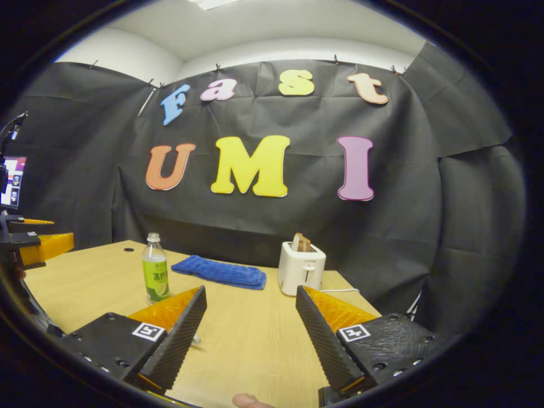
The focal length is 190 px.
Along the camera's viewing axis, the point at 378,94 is 69 cm out.
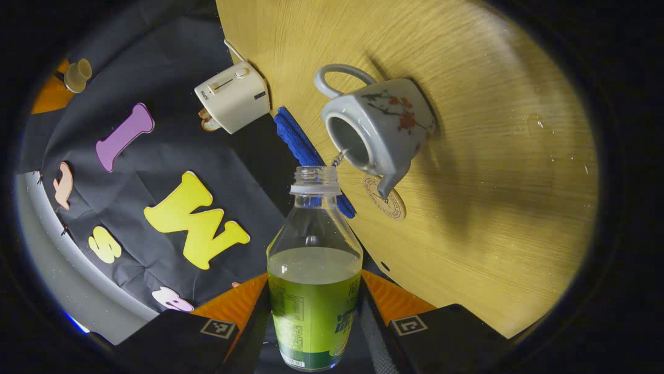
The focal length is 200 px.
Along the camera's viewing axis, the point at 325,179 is 11 cm out.
